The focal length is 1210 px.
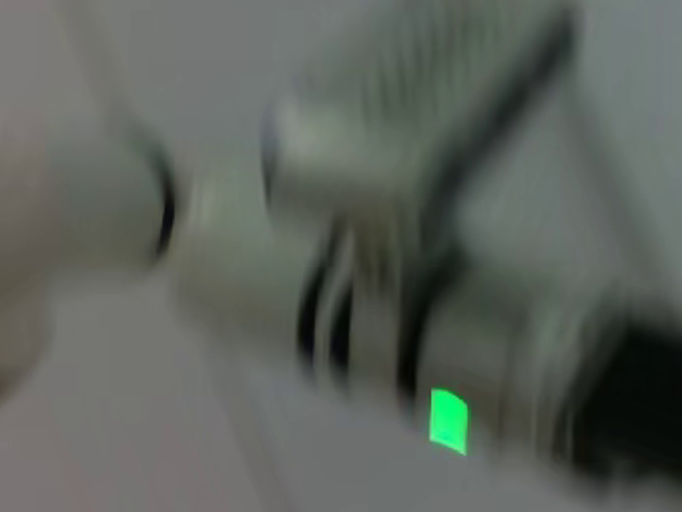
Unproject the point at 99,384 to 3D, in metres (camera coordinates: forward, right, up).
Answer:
(0.899, -0.173, -0.092)

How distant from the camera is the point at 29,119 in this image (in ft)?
2.900

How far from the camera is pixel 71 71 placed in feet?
2.983

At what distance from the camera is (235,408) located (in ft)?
3.009

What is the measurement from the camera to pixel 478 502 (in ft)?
2.928

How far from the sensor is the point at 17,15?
0.903 meters

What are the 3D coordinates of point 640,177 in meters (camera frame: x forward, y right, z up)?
(0.851, 0.214, 0.056)

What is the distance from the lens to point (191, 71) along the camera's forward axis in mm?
928

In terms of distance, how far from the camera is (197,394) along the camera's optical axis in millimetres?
916

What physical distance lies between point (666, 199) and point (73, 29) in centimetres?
44.9

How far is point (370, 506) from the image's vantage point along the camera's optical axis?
0.904 meters

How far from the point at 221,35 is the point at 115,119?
10.4cm

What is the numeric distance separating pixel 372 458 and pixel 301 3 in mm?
355

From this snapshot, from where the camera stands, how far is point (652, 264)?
84.9 cm

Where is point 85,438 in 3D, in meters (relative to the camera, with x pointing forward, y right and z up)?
(0.890, -0.181, -0.130)
